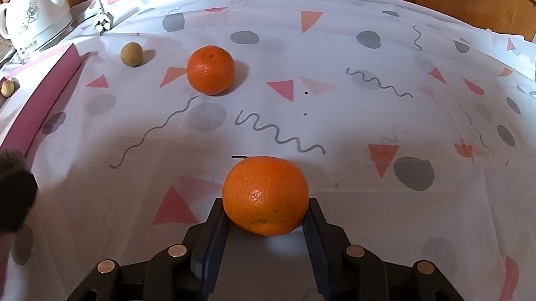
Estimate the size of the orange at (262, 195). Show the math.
Real size ≈ 4.0 cm
Opposite edges: (222, 191), (308, 200)
Size in pixels = √((308 - 222)² + (200 - 191)²) = 86 px
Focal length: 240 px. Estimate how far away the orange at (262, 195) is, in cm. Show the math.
Distance = focal length · real size / size in pixels = 240 · 4.0 / 86 = 11.2 cm
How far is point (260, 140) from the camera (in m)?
0.163
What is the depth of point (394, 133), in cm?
16.7
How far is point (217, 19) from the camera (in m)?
0.255
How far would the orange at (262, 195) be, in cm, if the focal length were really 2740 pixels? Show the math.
Distance = focal length · real size / size in pixels = 2740 · 4.0 / 86 = 127.4 cm
